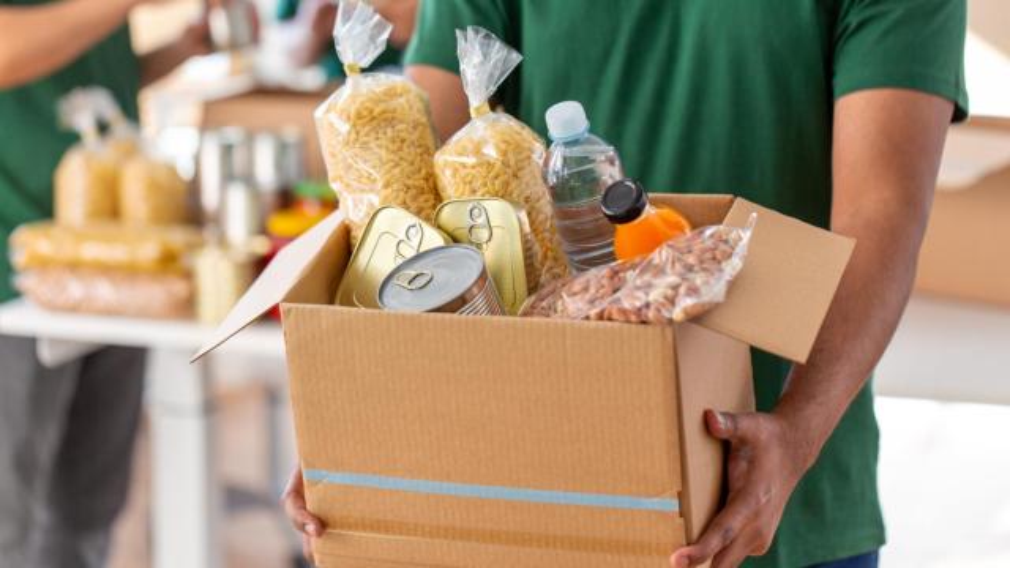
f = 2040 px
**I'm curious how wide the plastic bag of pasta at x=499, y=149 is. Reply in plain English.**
The plastic bag of pasta at x=499, y=149 is approximately 0.08 m in width.

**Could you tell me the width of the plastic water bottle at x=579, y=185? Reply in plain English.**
The width across the plastic water bottle at x=579, y=185 works out to 0.06 m.

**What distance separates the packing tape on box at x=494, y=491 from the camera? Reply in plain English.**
The picture puts the packing tape on box at x=494, y=491 at a depth of 1.45 m.

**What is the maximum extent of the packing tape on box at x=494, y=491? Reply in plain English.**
The longest visible dimension of the packing tape on box at x=494, y=491 is 0.27 m.

